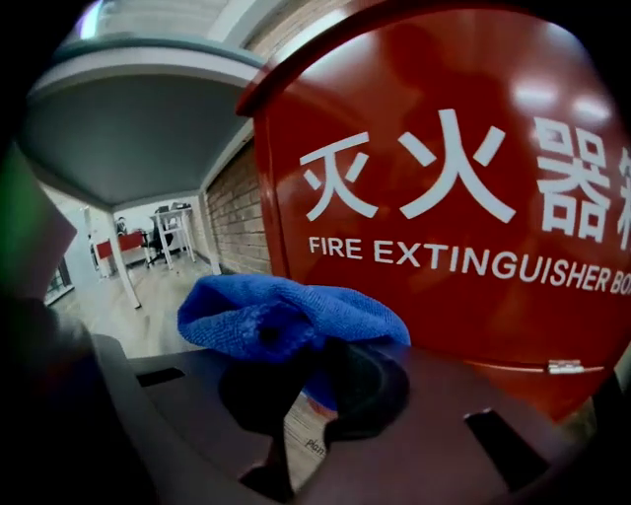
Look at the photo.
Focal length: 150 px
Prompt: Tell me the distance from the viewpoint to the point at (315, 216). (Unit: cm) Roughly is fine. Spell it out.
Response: Nine centimetres

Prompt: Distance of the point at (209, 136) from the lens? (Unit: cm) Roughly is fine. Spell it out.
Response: Thirty-seven centimetres

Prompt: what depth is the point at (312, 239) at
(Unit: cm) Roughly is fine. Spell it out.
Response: Nine centimetres

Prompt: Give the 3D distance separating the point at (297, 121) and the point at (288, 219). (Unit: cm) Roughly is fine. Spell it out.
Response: Six centimetres

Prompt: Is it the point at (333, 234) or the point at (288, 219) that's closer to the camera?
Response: The point at (333, 234)

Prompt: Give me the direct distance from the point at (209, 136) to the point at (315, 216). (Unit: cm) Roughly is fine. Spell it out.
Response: Sixty centimetres

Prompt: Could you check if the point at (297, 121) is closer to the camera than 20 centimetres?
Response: Yes

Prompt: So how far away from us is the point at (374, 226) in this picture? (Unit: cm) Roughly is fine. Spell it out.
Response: Seven centimetres

